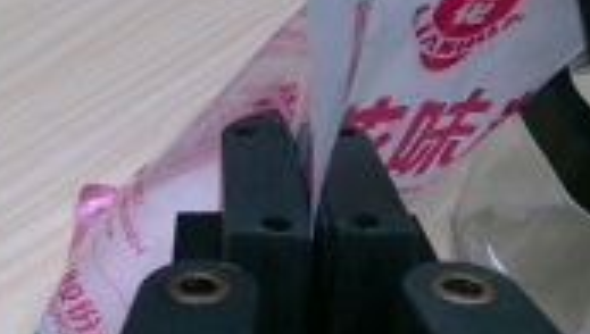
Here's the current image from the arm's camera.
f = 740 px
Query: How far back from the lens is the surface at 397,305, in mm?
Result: 77 millimetres, roughly.
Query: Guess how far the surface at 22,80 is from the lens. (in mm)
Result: Approximately 306 millimetres.
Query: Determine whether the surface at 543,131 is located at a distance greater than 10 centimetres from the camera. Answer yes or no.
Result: yes
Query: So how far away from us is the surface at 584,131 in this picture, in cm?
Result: 18.3 centimetres or so.
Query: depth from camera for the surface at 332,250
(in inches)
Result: Depth: 3.3 inches.
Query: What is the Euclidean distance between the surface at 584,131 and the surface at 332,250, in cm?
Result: Around 12.1 centimetres.
